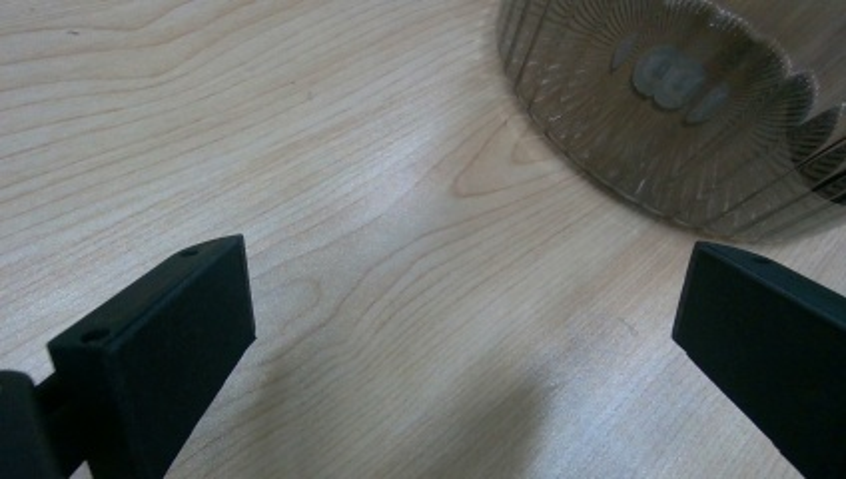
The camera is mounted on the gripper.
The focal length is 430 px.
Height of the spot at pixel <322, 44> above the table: 0.0 cm
